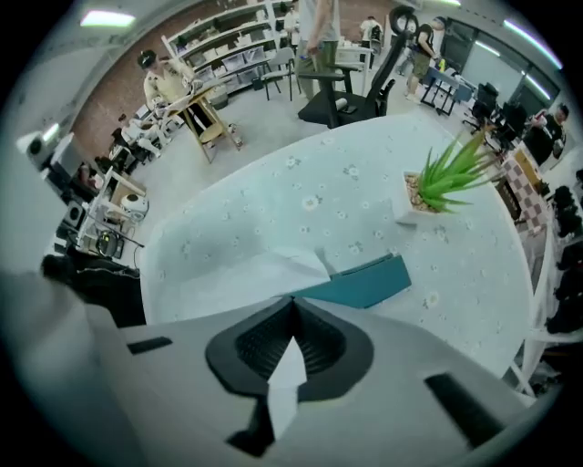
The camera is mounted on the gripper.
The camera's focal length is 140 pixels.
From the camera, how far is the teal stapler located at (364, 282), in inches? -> about 3.8 in
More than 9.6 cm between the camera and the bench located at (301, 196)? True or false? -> true
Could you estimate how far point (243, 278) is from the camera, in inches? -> about 6.2 in
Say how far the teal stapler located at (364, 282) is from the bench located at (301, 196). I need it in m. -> about 0.129 m
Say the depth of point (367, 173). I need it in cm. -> about 17.6 cm
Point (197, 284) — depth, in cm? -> about 16.7 cm
